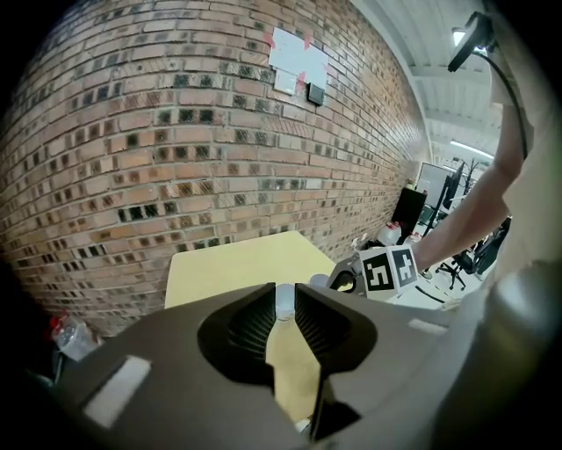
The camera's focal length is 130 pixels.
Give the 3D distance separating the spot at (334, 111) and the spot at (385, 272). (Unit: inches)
29.6
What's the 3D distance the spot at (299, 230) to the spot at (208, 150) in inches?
24.1
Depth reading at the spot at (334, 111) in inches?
21.1
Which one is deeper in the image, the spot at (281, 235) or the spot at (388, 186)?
spot at (388, 186)
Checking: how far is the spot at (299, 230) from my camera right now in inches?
30.9
